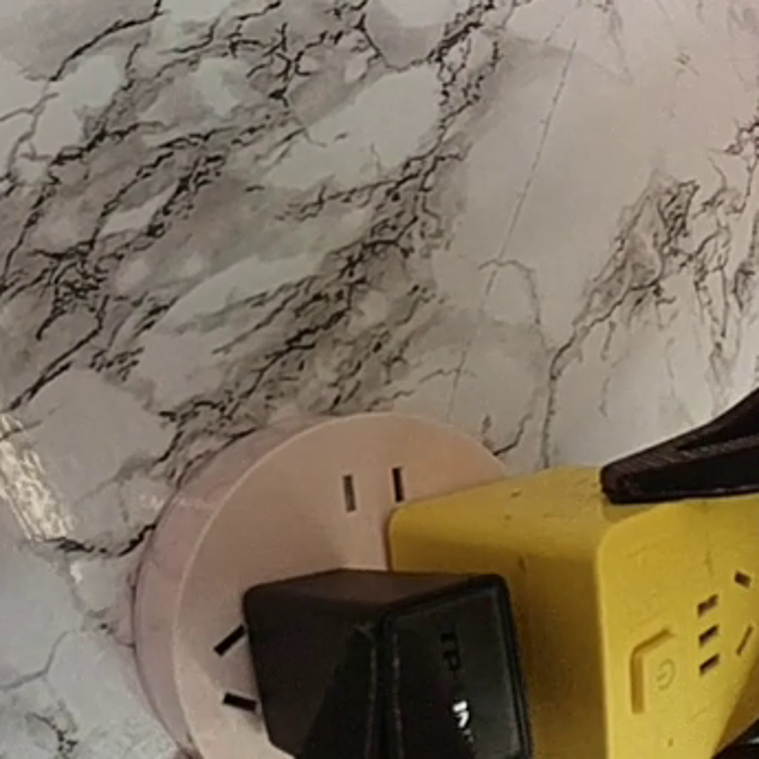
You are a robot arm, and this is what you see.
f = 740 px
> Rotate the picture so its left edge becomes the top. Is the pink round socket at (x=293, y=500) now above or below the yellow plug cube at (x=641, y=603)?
above
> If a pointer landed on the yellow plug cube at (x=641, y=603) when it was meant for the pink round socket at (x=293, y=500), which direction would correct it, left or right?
left
